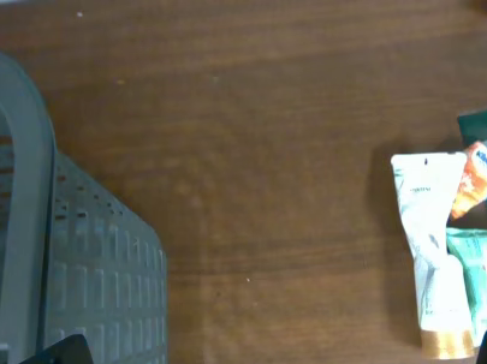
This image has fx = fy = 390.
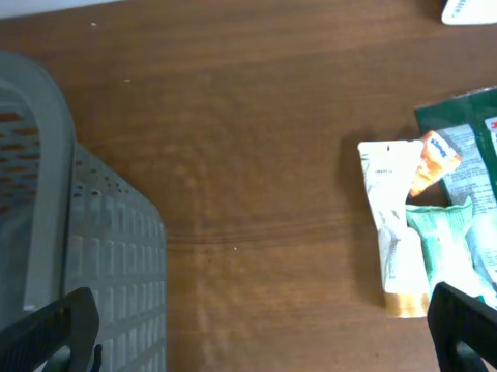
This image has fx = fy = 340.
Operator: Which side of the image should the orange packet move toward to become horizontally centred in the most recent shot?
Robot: left
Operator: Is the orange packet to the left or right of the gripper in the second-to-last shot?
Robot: right
